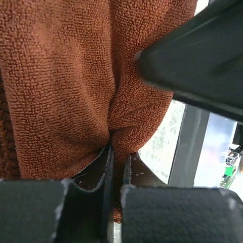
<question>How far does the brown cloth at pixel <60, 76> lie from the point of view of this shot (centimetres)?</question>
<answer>9.3 cm</answer>
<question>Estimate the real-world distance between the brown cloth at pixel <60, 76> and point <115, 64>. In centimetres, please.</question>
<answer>3.1 cm</answer>
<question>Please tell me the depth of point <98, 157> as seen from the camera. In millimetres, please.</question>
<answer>106 mm</answer>
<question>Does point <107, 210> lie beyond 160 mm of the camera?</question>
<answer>No</answer>
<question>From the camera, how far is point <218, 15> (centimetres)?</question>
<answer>7.5 cm</answer>
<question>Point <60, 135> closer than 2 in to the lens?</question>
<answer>No</answer>
